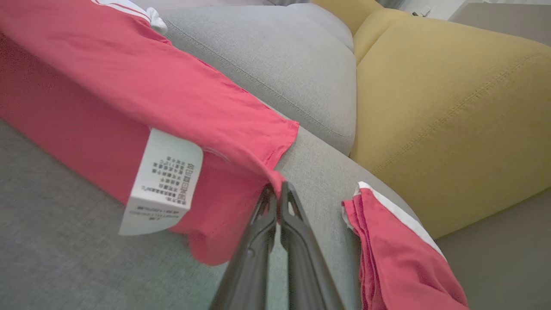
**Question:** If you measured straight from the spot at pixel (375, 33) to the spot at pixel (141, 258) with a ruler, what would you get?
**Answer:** 170 centimeters

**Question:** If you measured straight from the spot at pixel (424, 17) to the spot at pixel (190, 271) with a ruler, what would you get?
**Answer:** 120 centimeters

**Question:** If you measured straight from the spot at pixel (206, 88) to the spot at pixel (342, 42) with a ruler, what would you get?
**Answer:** 126 centimeters

